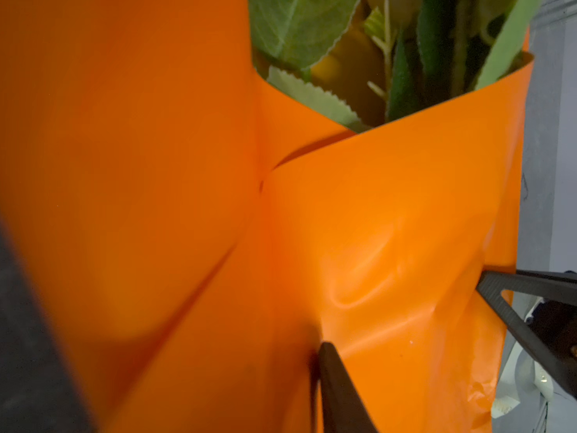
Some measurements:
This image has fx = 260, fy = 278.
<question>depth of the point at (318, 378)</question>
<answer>The range from the camera to the point at (318, 378) is 90 mm.</answer>
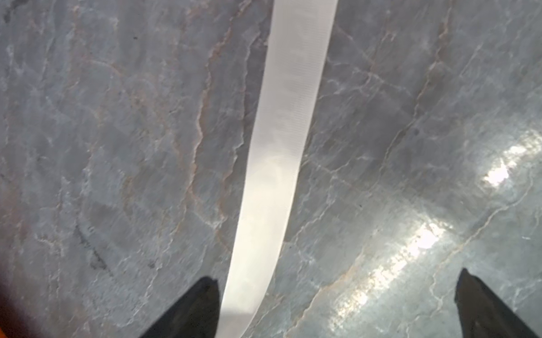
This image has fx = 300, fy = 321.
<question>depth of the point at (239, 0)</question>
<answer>The range from the camera to the point at (239, 0) is 131 mm.</answer>
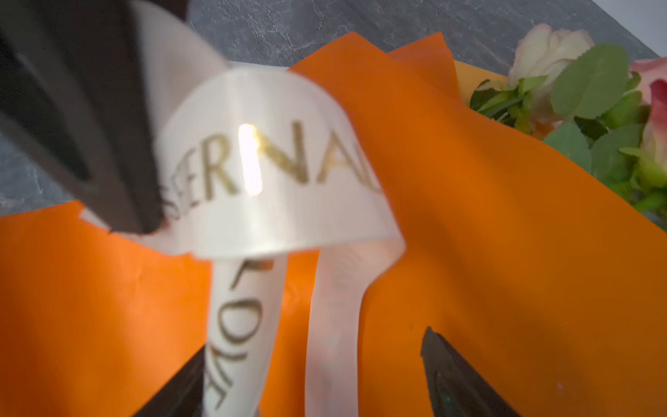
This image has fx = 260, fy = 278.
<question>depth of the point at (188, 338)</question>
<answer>The range from the camera to the point at (188, 338) is 127 mm.</answer>
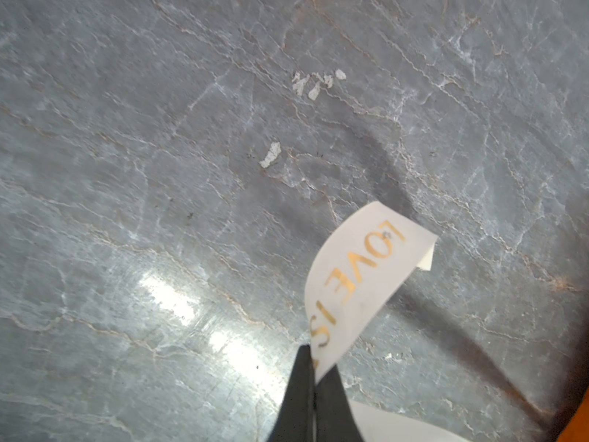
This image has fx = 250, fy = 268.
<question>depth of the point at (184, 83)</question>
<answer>The range from the camera to the point at (184, 83) is 148 mm.</answer>
